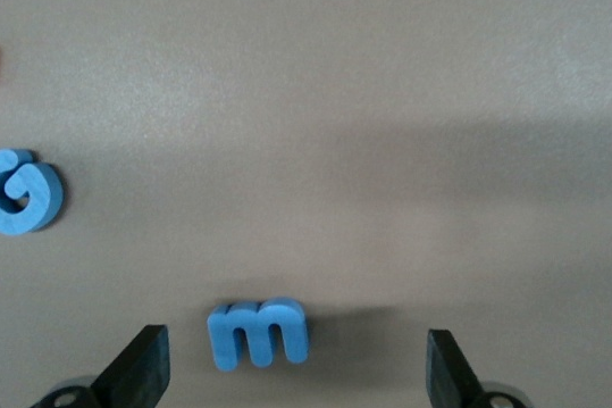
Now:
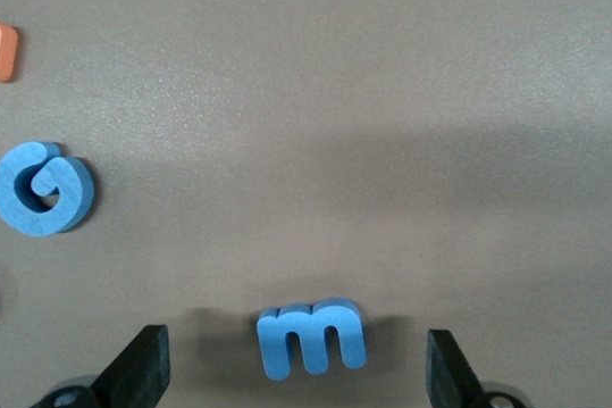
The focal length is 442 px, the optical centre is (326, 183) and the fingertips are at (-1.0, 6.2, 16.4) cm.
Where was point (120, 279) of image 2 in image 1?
[88, 274]
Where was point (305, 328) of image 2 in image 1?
[251, 325]
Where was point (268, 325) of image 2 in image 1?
[217, 321]
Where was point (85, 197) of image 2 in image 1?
[54, 200]
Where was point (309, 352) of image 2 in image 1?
[255, 347]
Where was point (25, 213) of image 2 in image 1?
out of view
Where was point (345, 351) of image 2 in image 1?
[288, 347]
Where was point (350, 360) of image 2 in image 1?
[292, 355]
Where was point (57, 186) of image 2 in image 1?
[27, 190]
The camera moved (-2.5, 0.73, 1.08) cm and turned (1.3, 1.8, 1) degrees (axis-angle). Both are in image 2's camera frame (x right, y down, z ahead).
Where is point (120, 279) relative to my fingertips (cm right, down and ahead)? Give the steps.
Match in image 1: (88, 274)
Lens distortion: small
Corrected for the turn = (88, 274) rotated by (-1.3, -1.8, -1) degrees = (70, 291)
Shift in x = 70 - 120 = -50 px
Pixels from centre = 70 - 326 = -256 px
Depth = (focal length · move right - pixels from centre · move ahead) / shift = (442 · (-2.5) - (-256) · 1.08) / (-50) = (-1105 - (-276.48)) / (-50) = -828.52 / (-50) = 16.6 cm
Right of the camera = (x - centre x) · depth / focal length = (120 - 326) · 16.6 / 442 = -7.7 cm
Down from the camera = (y - centre y) · depth / focal length = (279 - 183) · 16.6 / 442 = 3.6 cm
From the fingertips = (right, down, depth) - fingertips = (-7.7, 3.6, 16.6) - (-1.0, 6.2, 16.4) = (-6.7, -2.6, 0.2) cm
Would closing now pinch that exact spot? no
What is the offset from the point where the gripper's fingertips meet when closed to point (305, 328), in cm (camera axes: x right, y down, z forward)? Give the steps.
Match in image 1: (251, 325)
Lens distortion: small
Corrected for the turn = (251, 325) rotated by (-1.3, -1.8, -1) degrees = (239, 338)
Shift in x = 239 - 305 = -66 px
Pixels from centre = 239 - 326 = -87 px
Depth = (focal length · move right - pixels from centre · move ahead) / shift = (442 · (-2.5) - (-87) · 1.08) / (-66) = (-1105 - (-93.96)) / (-66) = -1011.04 / (-66) = 15.3 cm
Right of the camera = (x - centre x) · depth / focal length = (305 - 326) · 15.3 / 442 = -0.7 cm
Down from the camera = (y - centre y) · depth / focal length = (328 - 183) · 15.3 / 442 = 5.0 cm
From the fingertips = (right, down, depth) - fingertips = (-0.7, 5.0, 15.3) - (-1.0, 6.2, 16.4) = (0.3, -1.2, -1.1) cm
Would closing now pinch that exact spot? maybe
